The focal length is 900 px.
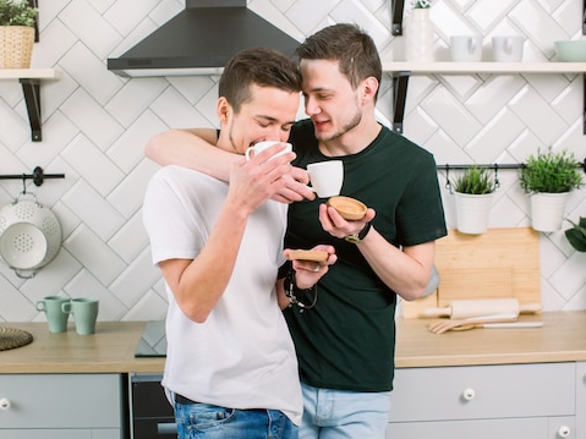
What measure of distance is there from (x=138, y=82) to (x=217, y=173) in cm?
143

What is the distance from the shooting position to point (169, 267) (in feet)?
5.13

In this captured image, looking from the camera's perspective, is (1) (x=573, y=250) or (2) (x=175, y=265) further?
(1) (x=573, y=250)

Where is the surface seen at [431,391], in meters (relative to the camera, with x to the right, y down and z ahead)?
(0.39, 0.49, 2.57)

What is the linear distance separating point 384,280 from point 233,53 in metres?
0.87

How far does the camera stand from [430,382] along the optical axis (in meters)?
2.57

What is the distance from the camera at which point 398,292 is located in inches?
77.9

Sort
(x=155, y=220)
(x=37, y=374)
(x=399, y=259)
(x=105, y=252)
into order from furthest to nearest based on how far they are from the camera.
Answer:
(x=105, y=252) → (x=37, y=374) → (x=399, y=259) → (x=155, y=220)

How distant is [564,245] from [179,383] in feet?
6.40

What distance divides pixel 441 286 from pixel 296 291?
142 centimetres

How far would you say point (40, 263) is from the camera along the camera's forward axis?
114 inches

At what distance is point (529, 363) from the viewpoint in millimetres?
2591

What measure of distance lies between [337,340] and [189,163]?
56 centimetres

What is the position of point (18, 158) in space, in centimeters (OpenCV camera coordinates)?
(-91, -20, 297)

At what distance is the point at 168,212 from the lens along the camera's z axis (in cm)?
156

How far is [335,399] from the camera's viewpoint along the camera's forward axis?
6.48ft

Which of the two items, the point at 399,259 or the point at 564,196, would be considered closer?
the point at 399,259

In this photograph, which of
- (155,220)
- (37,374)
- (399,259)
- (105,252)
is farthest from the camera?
(105,252)

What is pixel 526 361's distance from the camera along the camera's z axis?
2581 mm

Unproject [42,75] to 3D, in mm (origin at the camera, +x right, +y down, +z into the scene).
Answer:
(-765, -440, 2737)

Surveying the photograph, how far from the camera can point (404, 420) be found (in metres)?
2.57

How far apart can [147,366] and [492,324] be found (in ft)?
3.73

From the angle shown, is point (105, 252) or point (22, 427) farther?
point (105, 252)
